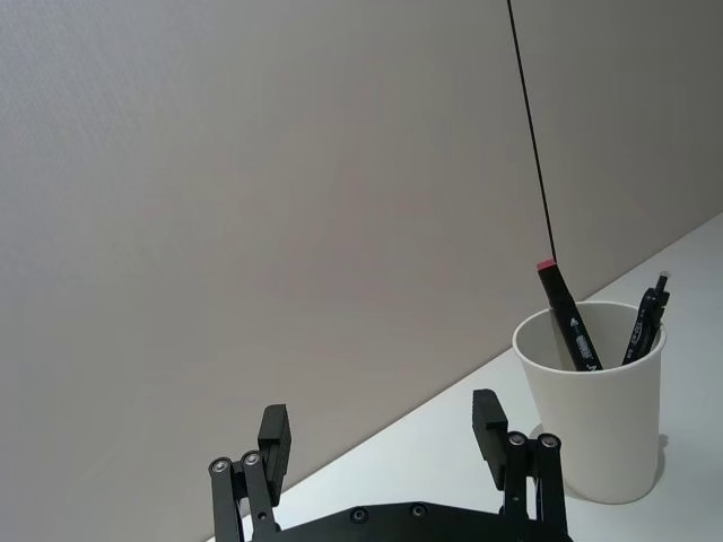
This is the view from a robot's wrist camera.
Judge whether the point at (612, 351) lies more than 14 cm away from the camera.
Yes.
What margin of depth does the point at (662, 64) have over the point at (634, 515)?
27.7 cm.
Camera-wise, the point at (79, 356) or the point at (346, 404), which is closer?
The point at (79, 356).
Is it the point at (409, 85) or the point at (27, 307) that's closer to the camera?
The point at (27, 307).
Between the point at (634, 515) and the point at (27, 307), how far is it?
40.8 cm.
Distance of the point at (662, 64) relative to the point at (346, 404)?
56.6 cm.
